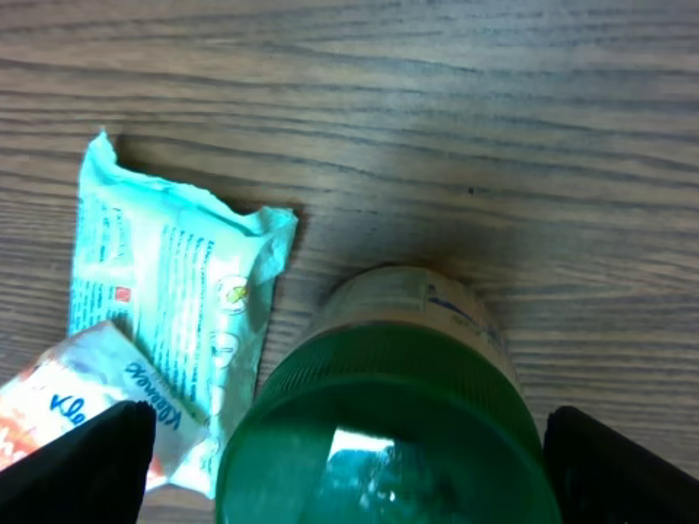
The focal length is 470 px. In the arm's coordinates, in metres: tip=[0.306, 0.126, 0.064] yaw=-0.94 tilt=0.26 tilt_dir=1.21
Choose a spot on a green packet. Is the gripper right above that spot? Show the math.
Green packet: at (178, 259)
Going straight down, the gripper lands at: (350, 433)
Offset right in the picture ≈ -0.060 m
Offset up in the picture ≈ 0.024 m
Picture right, in the arm's axes = (cos(yaw), sin(yaw)) = (cos(-0.94), sin(-0.94)) = (0.590, -0.808)
Picture up, in the arm's axes = (-sin(yaw), cos(yaw)) = (0.808, 0.590)
Move = offset right · picture right + offset up · picture up = -0.060 · (0.590, -0.808) + 0.024 · (0.808, 0.590) = (-0.016, 0.063) m
Goal = tip + move = (0.306, 0.126) + (-0.016, 0.063) = (0.290, 0.189) m
Distance to move = √((-0.016)² + 0.063²) = 0.065 m
Lined up (within 0.02 m)? 0.065 ≥ 0.02, so no
